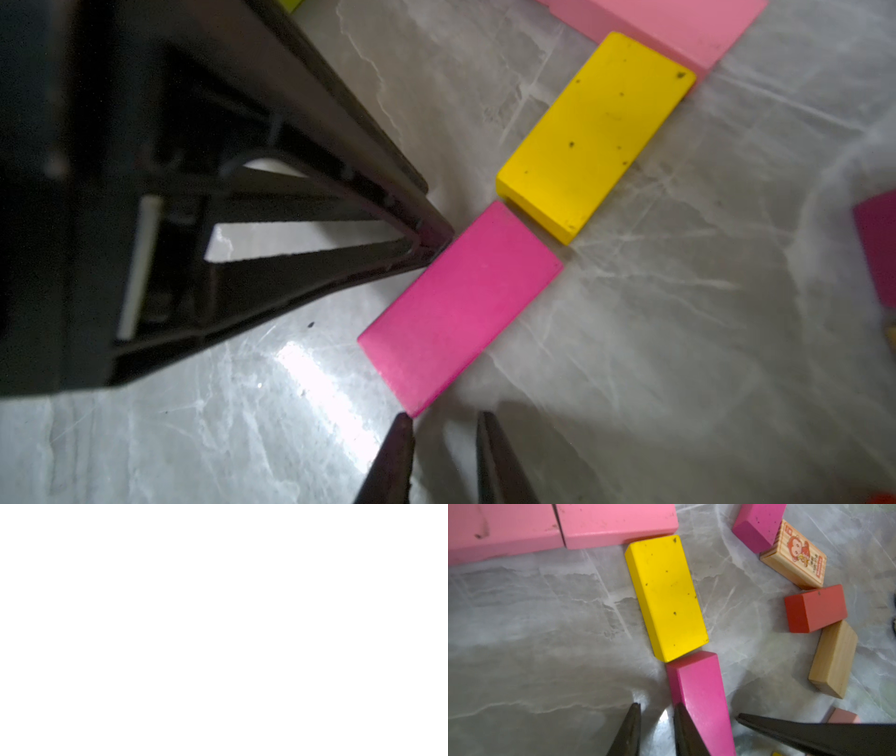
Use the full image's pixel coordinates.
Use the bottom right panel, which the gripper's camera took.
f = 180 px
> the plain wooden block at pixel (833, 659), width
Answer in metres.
Probably around 0.033 metres.
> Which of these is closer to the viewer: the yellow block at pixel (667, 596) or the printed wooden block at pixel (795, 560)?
Going with the yellow block.
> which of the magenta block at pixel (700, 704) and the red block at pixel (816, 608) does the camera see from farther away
It would be the red block.
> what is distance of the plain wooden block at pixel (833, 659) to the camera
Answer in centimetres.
It's 14.9 centimetres away.
